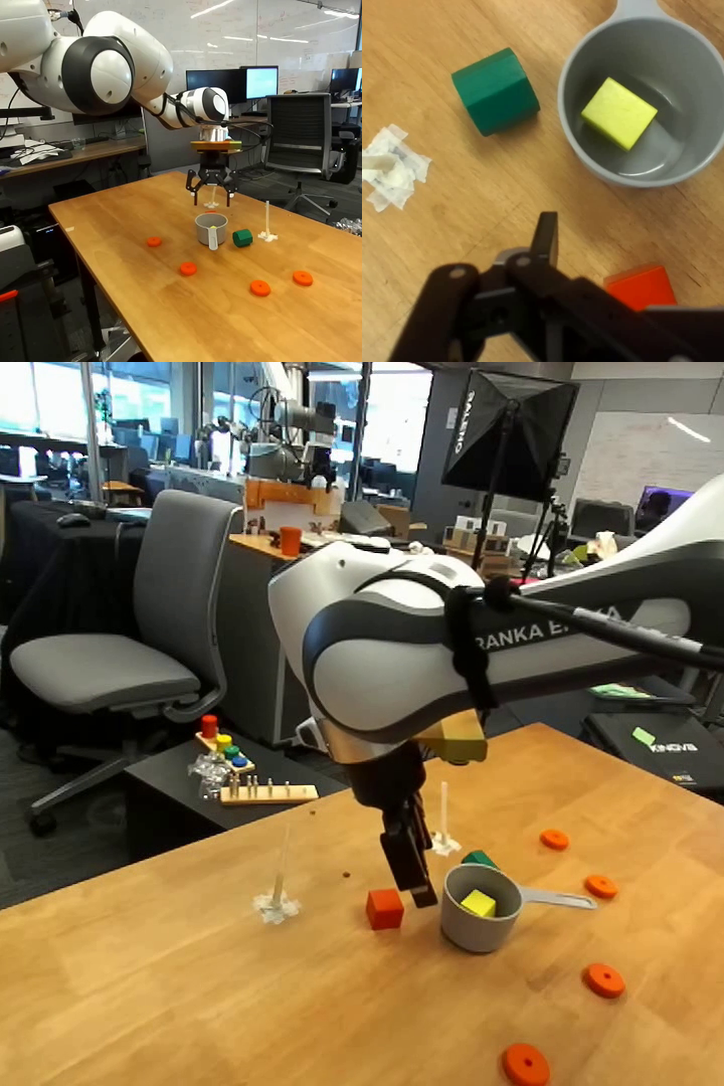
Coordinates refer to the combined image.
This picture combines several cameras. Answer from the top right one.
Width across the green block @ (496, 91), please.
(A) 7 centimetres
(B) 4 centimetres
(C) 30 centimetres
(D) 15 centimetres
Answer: B
